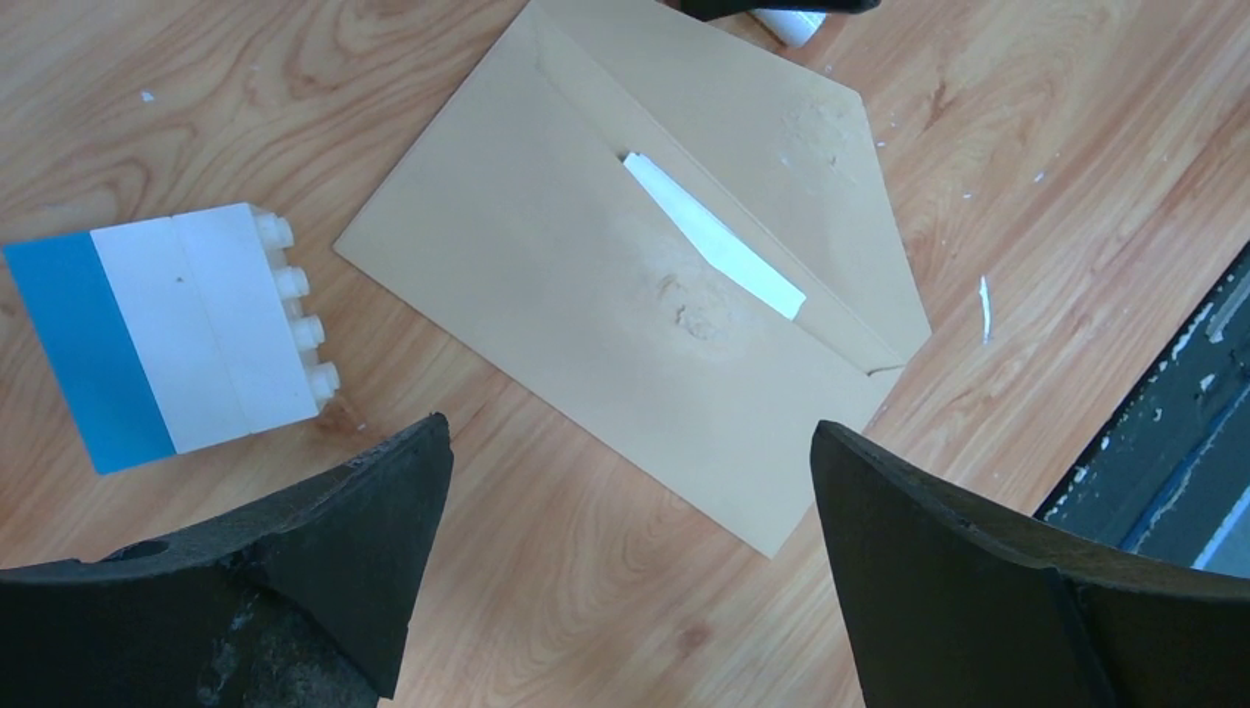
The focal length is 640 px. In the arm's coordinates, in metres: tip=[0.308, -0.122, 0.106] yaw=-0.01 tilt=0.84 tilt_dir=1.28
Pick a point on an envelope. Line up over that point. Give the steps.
Envelope: pixel (509, 229)
Spot straight below the gripper: (555, 382)
Gap right in the picture: about -0.017 m
Gap up in the picture: about 0.057 m
Picture right, in the arm's axes = (cos(yaw), sin(yaw)) = (cos(-0.01), sin(-0.01)) = (1.000, -0.010)
Picture up, in the arm's axes = (-sin(yaw), cos(yaw)) = (0.010, 1.000)
Move = gap right * picture right + gap up * picture up = -0.017 * (1.000, -0.010) + 0.057 * (0.010, 1.000) = (-0.016, 0.057) m
Goal = tip + move = (0.308, -0.122) + (-0.016, 0.057) = (0.292, -0.065) m
Length of the move = sqrt((-0.016)^2 + 0.057^2) = 0.059 m
Lined up already (within 0.02 m)? 0.059 >= 0.02, so no
